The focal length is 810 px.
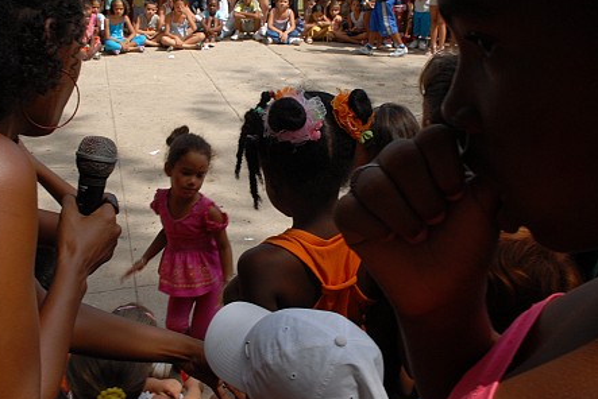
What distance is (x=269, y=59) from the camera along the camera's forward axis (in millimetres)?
11669

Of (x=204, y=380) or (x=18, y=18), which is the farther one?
(x=204, y=380)

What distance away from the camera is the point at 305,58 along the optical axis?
11.8 m

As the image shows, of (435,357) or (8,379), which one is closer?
(435,357)

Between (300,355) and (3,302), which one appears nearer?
(3,302)

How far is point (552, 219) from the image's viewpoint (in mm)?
834

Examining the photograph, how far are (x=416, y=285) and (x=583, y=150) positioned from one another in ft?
1.06

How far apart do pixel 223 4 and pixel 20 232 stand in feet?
41.8

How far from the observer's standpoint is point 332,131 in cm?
323

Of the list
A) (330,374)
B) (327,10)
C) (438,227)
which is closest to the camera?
(438,227)

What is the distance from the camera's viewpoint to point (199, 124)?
26.6 ft

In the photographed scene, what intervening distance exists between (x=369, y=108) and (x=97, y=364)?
1.47m

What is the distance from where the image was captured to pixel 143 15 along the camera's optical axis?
13.6 metres

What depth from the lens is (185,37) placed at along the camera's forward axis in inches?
514

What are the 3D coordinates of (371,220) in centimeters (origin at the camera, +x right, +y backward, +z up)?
(9, -104, -3)

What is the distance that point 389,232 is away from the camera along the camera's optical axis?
1.03m

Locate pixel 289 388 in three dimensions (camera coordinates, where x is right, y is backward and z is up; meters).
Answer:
(-0.02, -1.94, -0.45)

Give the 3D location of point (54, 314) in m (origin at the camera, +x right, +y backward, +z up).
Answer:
(-0.52, -1.72, -0.24)

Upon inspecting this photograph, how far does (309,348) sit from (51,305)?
1.98 ft

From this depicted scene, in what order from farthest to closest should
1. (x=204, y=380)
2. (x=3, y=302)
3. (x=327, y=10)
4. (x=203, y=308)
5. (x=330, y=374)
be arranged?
(x=327, y=10) → (x=203, y=308) → (x=204, y=380) → (x=330, y=374) → (x=3, y=302)

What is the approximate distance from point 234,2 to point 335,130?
11.7 metres

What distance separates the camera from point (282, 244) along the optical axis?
286cm

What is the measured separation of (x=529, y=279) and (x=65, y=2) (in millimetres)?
1365
